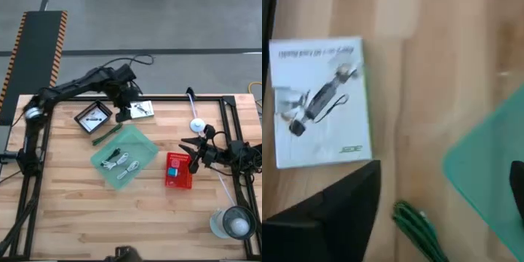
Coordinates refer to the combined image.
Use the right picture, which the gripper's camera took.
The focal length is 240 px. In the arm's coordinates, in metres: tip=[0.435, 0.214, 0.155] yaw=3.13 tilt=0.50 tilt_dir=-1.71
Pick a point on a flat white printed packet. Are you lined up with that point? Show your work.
Flat white printed packet: at (318, 104)
Where the gripper would land: (426, 167)
Error right in the image ≈ -0.099 m
Error up in the image ≈ 0.057 m
Image right, in the arm's axes = (cos(yaw), sin(yaw)) = (cos(3.13), sin(3.13)) = (-1.000, 0.012)
Image up, in the arm's axes = (-sin(yaw), cos(yaw)) = (-0.012, -1.000)
Move = error right × image right + error up × image up = -0.099 × (-1.000, 0.012) + 0.057 × (-0.012, -1.000) = (0.098, -0.058) m
New position = tip + move = (0.435, 0.214) + (0.098, -0.058) = (0.533, 0.156) m
Length of the move = √(0.098² + (-0.058)²) = 0.114 m
Lined up (within 0.02 m)? 0.114 ≥ 0.02, so no
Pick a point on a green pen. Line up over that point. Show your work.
Green pen: at (417, 230)
Where the gripper would land: (426, 167)
Error right in the image ≈ -0.010 m
Error up in the image ≈ -0.058 m
Image right, in the arm's axes = (cos(yaw), sin(yaw)) = (cos(3.13), sin(3.13)) = (-1.000, 0.012)
Image up, in the arm's axes = (-sin(yaw), cos(yaw)) = (-0.012, -1.000)
Move = error right × image right + error up × image up = -0.010 × (-1.000, 0.012) + (-0.058) × (-0.012, -1.000) = (0.011, 0.058) m
New position = tip + move = (0.435, 0.214) + (0.011, 0.058) = (0.446, 0.272) m
Length of the move = √(0.011² + 0.058²) = 0.059 m
Lined up before moving (within 0.02 m)? 0.059 ≥ 0.02, so no
